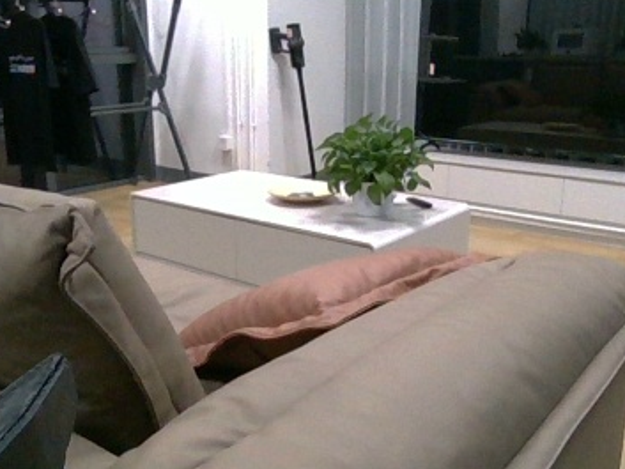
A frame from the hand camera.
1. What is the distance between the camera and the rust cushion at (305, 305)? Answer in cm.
101.6 centimetres.
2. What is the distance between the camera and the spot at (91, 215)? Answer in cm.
61.1 centimetres.
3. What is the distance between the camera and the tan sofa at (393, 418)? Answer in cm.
57.6 centimetres.
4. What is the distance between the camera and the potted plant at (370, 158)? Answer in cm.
251.4 centimetres.
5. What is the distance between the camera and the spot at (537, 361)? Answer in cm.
73.2 centimetres.
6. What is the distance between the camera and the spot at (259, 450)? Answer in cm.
51.6 centimetres.
